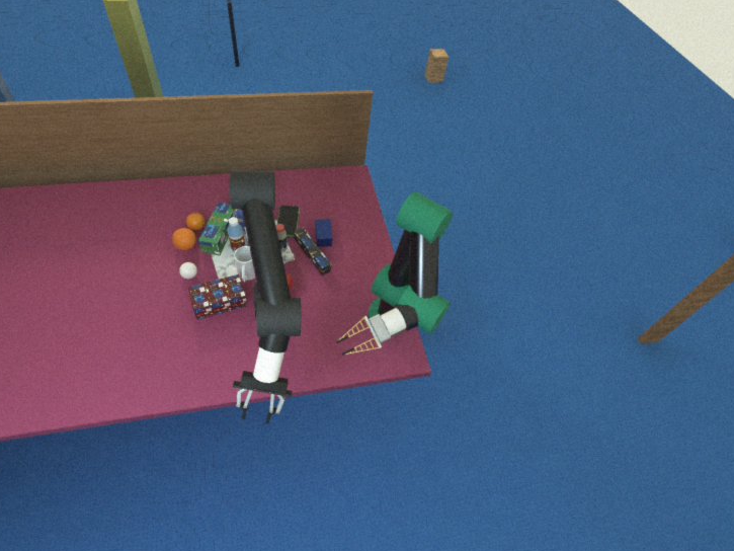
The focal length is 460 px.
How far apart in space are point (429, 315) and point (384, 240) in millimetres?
592

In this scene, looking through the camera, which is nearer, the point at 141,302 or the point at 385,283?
the point at 385,283

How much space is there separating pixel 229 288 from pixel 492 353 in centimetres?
154.3

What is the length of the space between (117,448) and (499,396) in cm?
180.1

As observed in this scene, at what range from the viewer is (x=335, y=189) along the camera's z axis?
1923 millimetres

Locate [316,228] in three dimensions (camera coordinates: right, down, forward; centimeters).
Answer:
(-19.1, -17.7, 172.1)

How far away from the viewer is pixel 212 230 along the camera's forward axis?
64.42 inches

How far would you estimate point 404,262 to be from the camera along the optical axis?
1319 millimetres

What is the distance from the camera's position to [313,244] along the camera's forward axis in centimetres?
167.4

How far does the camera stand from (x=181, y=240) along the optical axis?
5.252 feet

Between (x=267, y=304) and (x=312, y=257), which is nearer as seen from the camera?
(x=267, y=304)

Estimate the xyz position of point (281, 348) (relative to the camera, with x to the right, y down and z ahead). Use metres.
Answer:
(-0.183, 0.157, 0.987)

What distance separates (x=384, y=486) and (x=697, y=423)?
163.2 cm

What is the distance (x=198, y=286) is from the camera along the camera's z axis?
58.75 inches

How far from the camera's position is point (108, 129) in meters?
1.733

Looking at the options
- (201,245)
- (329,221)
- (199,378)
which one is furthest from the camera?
(329,221)

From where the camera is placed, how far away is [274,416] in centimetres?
216.5

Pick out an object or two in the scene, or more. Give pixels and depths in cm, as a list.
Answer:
- phone [289,219]: 178.5 cm
- mug [244,267]: 152.9 cm
- bottle [235,234]: 158.9 cm
